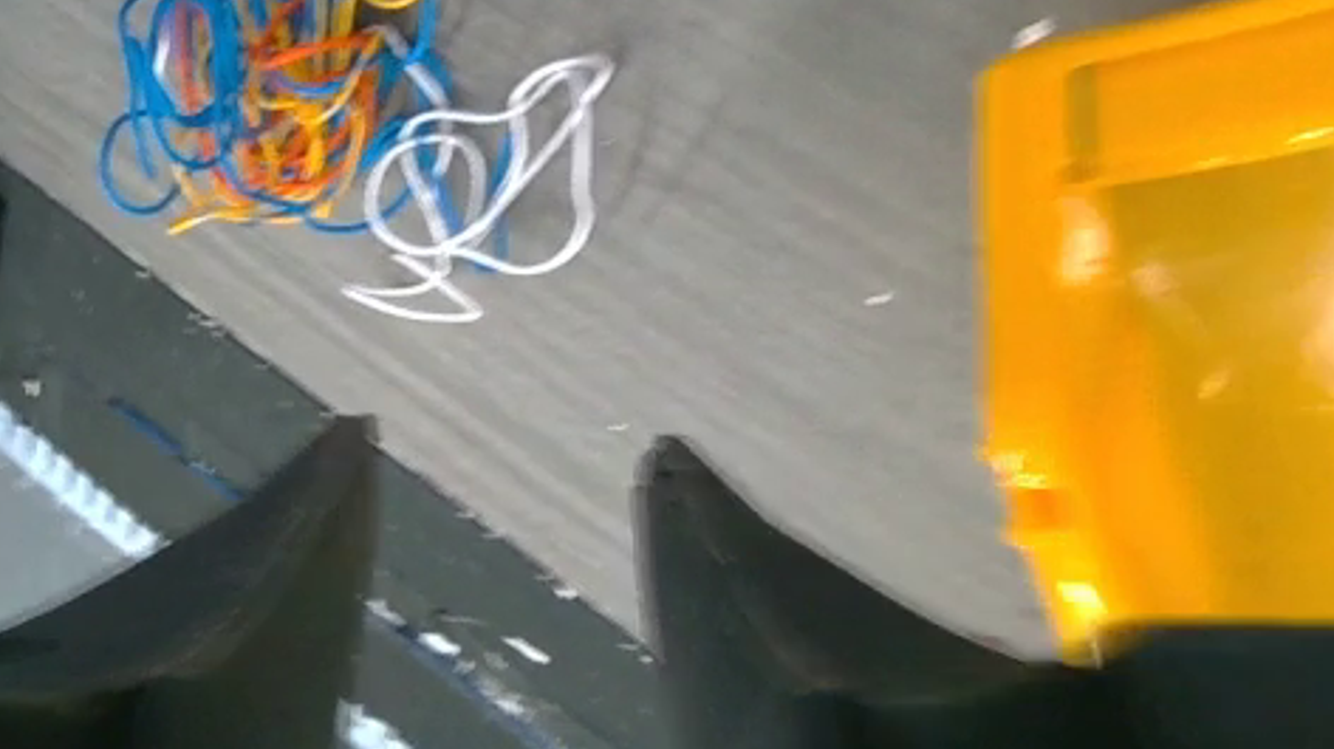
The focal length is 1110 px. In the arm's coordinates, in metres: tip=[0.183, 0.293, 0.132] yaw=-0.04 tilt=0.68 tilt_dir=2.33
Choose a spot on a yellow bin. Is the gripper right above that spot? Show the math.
Yellow bin: pixel (1290, 120)
Going straight down, the gripper lands at: (778, 214)
Error right in the picture ≈ 0.083 m
Error up in the picture ≈ 0.041 m
Picture right, in the arm's axes = (cos(yaw), sin(yaw)) = (cos(-0.04), sin(-0.04)) = (0.999, -0.040)
Picture up, in the arm's axes = (-sin(yaw), cos(yaw)) = (0.040, 0.999)
Move = error right · picture right + error up · picture up = 0.083 · (0.999, -0.040) + 0.041 · (0.040, 0.999) = (0.085, 0.038) m
New position = tip + move = (0.183, 0.293) + (0.085, 0.038) = (0.268, 0.331) m
Distance to move = √(0.085² + 0.038²) = 0.093 m
Lined up (within 0.02 m)? 0.093 ≥ 0.02, so no
